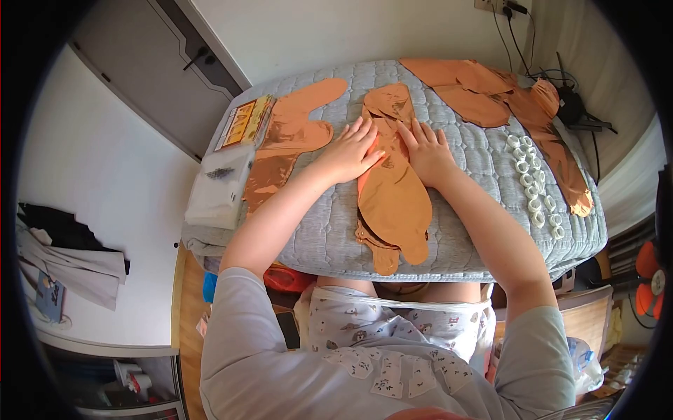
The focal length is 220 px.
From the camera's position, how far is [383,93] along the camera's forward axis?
18.29 inches

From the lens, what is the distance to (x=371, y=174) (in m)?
0.389

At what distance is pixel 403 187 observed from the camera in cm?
36.1

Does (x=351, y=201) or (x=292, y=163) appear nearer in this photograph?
(x=351, y=201)

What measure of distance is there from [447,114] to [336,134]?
0.262 meters

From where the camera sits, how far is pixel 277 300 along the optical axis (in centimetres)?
71.6

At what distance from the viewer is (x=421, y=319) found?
501 mm

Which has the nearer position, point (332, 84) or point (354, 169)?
point (354, 169)

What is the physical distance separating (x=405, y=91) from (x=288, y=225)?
426 mm

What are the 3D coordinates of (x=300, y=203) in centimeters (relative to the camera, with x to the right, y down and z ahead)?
(-7.6, -2.6, 36.7)

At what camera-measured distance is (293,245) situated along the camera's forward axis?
1.329 ft

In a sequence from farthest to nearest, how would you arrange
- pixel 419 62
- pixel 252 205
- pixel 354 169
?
pixel 419 62, pixel 252 205, pixel 354 169

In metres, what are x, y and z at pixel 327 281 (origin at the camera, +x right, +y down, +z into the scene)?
(-0.049, 0.179, 0.588)

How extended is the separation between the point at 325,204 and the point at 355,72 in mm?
430

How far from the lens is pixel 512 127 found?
35.8 centimetres

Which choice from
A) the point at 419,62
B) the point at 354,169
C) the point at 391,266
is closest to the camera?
the point at 391,266

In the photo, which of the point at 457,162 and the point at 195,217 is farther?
the point at 195,217

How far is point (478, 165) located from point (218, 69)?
1.087m

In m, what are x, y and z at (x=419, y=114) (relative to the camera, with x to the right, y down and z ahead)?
(0.172, -0.238, 0.428)

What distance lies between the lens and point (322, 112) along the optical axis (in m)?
0.499

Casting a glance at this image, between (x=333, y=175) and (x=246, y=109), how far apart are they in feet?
1.482

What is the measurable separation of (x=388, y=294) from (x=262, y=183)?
0.840 metres

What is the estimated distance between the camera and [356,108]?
0.479m
